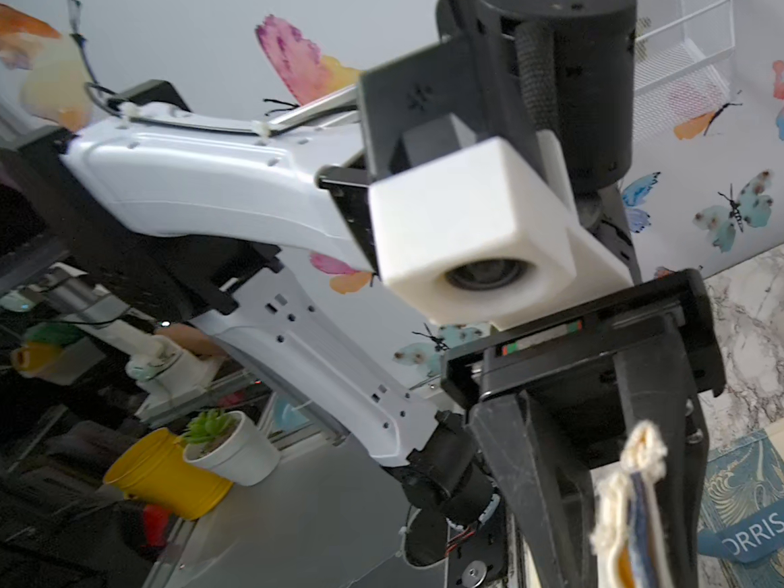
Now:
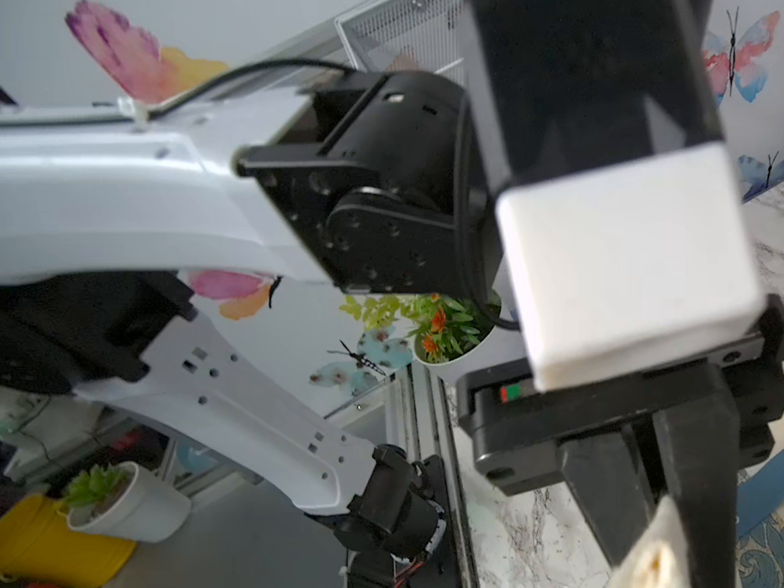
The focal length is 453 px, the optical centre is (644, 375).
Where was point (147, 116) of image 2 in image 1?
moved
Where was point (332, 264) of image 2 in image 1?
moved
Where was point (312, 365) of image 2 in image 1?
[398, 343]
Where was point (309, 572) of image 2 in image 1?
[372, 529]
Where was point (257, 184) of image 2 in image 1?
moved
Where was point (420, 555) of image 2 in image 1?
[473, 524]
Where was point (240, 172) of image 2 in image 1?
moved
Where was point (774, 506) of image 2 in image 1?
out of view
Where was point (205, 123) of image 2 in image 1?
moved
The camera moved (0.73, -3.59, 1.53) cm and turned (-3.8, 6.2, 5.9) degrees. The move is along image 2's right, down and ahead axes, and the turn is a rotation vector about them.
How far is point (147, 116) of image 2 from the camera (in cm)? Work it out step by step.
Match in image 1: it moved, so can't triangulate
Estimated depth ≈ 16.0 cm
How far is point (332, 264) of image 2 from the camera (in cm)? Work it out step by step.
Match in image 1: it moved, so can't triangulate
Estimated depth ≈ 16.3 cm
